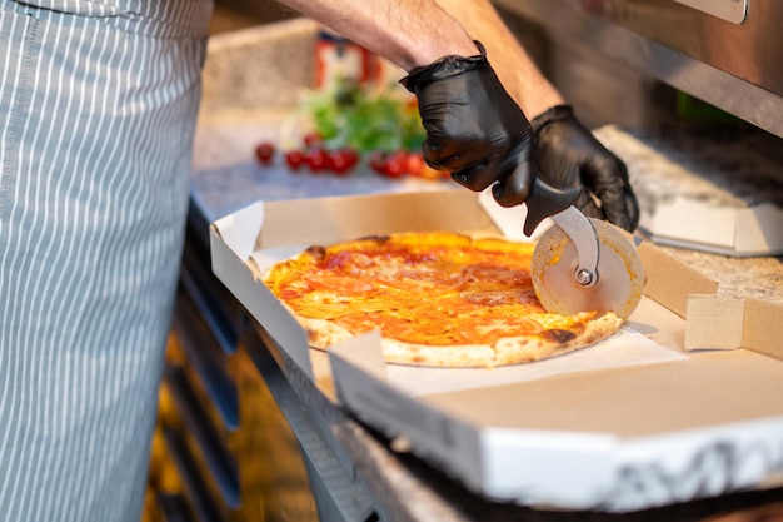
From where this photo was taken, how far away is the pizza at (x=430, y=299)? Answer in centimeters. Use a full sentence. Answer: From the lens, the pizza at (x=430, y=299) is about 131.7cm away.
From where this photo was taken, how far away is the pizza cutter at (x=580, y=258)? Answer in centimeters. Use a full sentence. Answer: From the lens, the pizza cutter at (x=580, y=258) is about 126.2cm away.
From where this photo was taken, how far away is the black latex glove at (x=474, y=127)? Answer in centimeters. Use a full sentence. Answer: From the lens, the black latex glove at (x=474, y=127) is about 120.3cm away.
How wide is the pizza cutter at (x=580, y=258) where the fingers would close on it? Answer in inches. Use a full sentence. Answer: The estimated width of the pizza cutter at (x=580, y=258) is 3.4in.
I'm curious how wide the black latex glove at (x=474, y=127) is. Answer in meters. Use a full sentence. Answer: The real-world width of the black latex glove at (x=474, y=127) is close to 0.084m.
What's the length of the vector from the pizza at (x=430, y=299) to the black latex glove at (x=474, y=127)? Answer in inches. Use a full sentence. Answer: The distance of the pizza at (x=430, y=299) from the black latex glove at (x=474, y=127) is about 7.2in.
